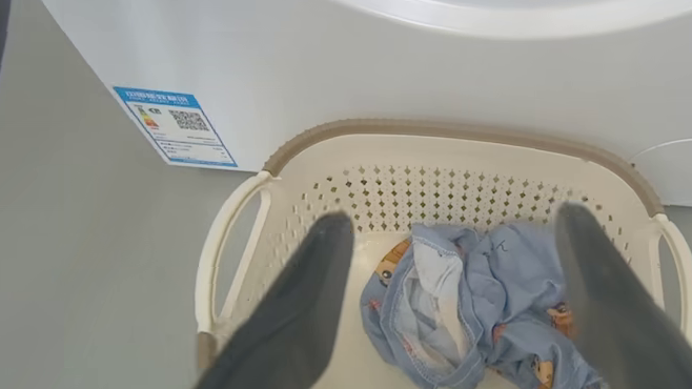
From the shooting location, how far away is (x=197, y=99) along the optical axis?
1.396ft

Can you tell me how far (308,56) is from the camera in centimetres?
35.5

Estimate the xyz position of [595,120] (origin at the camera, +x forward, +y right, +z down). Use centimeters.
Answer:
(35.4, 18.1, -5.2)

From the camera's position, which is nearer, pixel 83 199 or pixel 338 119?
pixel 338 119

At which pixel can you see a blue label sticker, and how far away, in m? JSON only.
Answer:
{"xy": [176, 126], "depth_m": 0.469}

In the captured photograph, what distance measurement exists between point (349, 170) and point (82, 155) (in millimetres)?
302

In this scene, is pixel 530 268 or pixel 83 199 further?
pixel 83 199

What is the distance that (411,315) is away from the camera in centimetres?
40.1

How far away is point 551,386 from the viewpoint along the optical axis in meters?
0.35

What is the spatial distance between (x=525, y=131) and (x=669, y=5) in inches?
5.64

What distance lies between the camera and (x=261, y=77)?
0.39 m

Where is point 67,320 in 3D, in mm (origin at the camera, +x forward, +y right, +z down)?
(495, -222, 100)

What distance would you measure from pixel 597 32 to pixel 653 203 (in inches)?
4.81

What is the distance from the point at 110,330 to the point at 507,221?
335 mm

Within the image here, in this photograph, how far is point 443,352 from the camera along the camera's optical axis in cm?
37.9

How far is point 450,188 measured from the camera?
1.394ft

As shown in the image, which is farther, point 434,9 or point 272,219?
point 272,219

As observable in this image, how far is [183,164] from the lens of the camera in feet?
1.73
